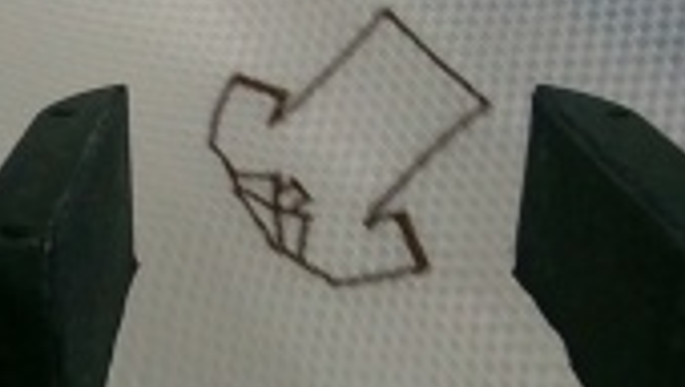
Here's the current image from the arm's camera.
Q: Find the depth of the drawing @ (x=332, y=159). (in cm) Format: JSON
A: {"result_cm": 20.1}
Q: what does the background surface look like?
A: pale grey-white with a fine dotted pattern
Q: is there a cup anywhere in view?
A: no, there's no cup in view.
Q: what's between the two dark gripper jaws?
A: a shape made of thin brown lines is between the jaws.
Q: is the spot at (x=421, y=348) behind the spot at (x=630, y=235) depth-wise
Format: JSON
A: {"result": true}
